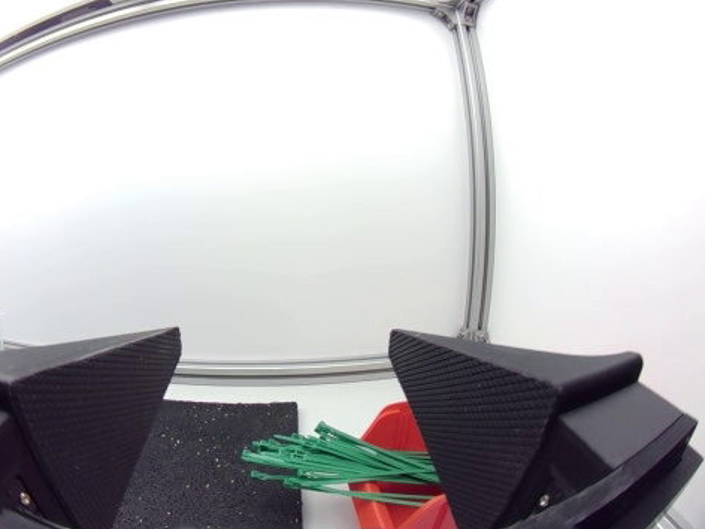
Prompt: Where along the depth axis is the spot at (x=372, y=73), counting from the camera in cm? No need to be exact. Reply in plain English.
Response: It's 57 cm away.

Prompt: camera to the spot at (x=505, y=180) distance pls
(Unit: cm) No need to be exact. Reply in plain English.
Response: Roughly 58 cm from the viewpoint.

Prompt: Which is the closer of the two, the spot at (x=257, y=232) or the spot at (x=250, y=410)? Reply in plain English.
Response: It's the spot at (x=250, y=410).

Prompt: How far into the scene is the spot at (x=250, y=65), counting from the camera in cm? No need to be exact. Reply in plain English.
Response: Maybe 53 cm.

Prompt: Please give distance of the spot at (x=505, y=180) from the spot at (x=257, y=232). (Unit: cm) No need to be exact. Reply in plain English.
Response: Close to 47 cm.

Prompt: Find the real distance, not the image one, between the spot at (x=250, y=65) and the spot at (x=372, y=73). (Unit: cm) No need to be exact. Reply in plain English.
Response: It comes to 23 cm.

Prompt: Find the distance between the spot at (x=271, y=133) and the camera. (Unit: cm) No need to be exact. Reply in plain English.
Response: About 56 cm from the camera.

